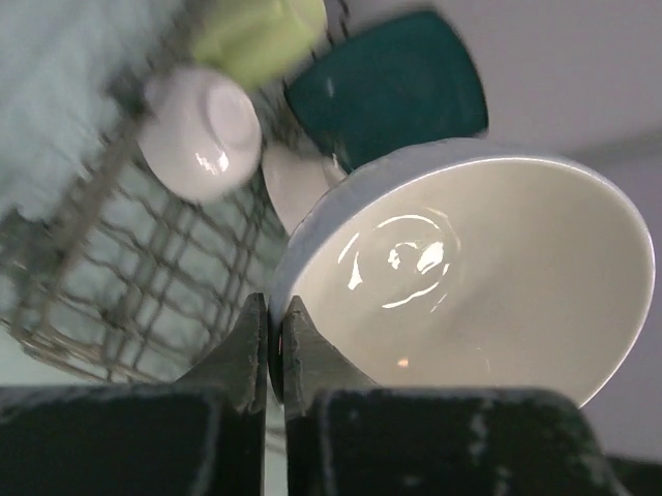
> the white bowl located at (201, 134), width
~9.7 cm
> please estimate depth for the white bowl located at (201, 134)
~32.9 cm
